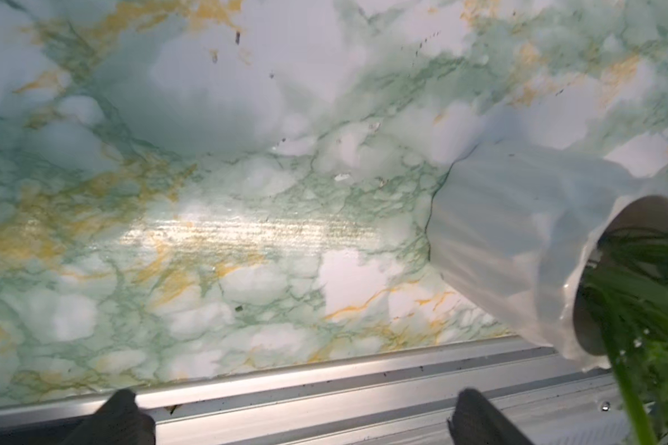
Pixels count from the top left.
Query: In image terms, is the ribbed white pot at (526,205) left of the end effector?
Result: No
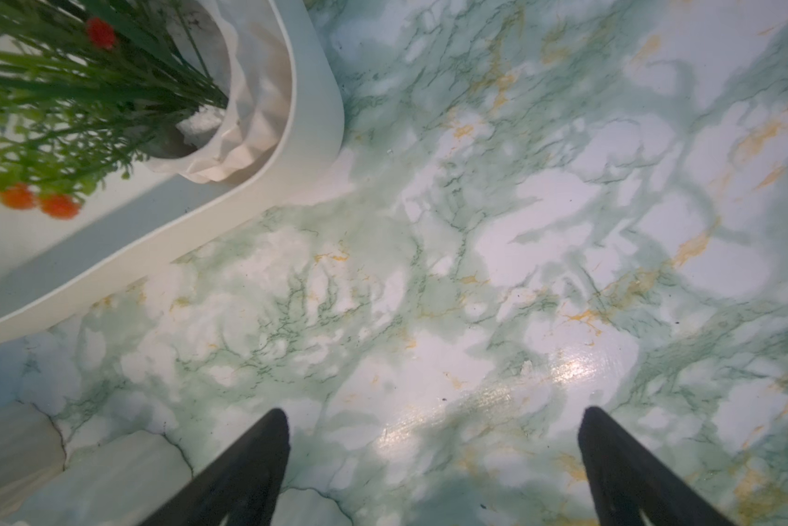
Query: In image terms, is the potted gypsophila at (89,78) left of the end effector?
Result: Yes
